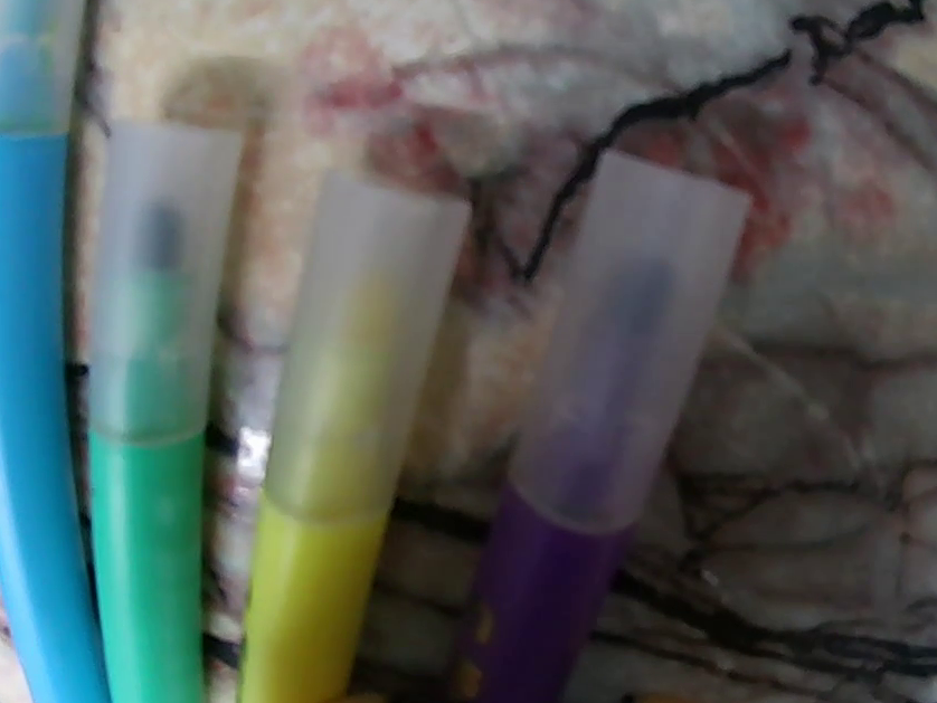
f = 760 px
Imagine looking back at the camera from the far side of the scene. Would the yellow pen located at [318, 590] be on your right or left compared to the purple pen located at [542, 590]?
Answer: Right
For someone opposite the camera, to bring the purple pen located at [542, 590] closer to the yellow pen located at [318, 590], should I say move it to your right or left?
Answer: Right
